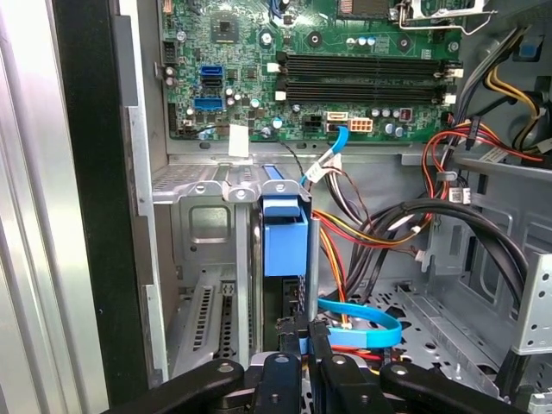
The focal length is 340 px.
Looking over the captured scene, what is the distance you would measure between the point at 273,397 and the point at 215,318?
0.609 ft

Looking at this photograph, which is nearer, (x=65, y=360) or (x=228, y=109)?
(x=228, y=109)

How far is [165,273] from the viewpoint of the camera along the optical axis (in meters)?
0.265

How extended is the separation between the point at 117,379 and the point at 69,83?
0.128 meters

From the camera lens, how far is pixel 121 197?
13.6cm

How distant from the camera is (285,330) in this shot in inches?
6.04

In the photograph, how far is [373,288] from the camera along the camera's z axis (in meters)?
0.353

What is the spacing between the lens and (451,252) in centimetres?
29.0

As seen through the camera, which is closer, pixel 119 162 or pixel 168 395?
pixel 168 395

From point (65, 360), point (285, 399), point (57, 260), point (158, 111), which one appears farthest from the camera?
point (65, 360)

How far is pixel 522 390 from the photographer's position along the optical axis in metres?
0.190

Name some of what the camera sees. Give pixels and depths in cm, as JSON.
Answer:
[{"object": "disk", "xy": [285, 236], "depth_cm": 16.4}]

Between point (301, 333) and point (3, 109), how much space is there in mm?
306

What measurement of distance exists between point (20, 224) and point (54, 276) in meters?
0.056

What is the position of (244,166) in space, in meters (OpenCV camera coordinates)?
(-0.024, -0.034, 0.264)

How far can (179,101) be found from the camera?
276 millimetres

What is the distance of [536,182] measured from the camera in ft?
0.714

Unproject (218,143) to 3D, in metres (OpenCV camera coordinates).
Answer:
(-0.050, -0.058, 0.294)
